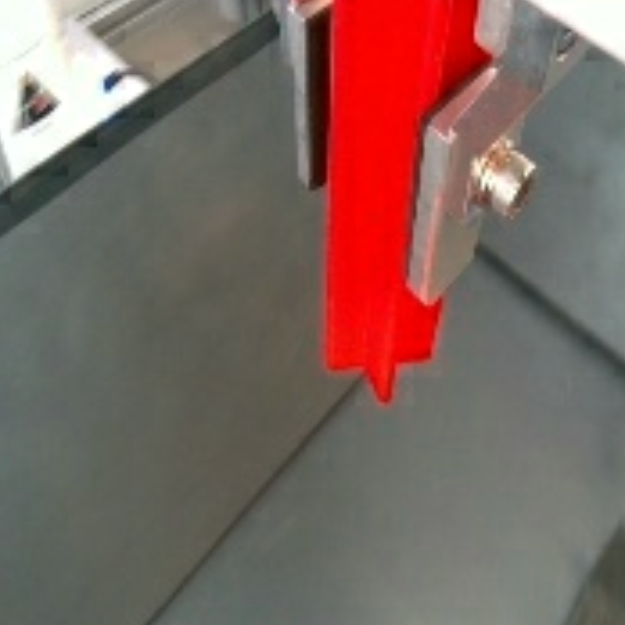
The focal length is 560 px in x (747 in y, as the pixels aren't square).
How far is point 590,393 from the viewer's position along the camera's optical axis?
462 mm

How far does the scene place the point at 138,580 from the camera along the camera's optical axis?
1.255ft

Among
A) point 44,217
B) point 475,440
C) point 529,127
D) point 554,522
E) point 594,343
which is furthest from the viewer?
point 529,127

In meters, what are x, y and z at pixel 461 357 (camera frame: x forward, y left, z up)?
(0.485, -0.130, -0.029)

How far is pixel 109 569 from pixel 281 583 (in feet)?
0.380

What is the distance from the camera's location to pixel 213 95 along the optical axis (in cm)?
40.7

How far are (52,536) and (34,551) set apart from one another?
0.011 meters

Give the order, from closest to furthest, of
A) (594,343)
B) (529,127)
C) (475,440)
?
(475,440) < (594,343) < (529,127)

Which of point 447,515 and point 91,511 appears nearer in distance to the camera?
point 91,511

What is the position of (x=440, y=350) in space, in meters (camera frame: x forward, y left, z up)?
(0.489, -0.112, -0.025)

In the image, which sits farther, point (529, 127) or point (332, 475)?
point (529, 127)

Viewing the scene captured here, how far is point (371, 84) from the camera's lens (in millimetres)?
128

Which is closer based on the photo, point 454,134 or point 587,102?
point 454,134

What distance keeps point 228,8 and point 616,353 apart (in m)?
0.766

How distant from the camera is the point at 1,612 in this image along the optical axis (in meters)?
0.342

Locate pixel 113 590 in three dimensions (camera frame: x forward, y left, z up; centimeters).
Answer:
(37.5, 13.1, -13.8)

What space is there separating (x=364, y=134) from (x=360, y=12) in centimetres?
2.4

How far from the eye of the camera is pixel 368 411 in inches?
18.23

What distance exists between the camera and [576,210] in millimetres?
487

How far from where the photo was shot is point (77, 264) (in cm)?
36.2

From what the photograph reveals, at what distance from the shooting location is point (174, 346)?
0.393m

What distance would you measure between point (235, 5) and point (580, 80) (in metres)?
0.661

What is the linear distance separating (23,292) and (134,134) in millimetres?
104
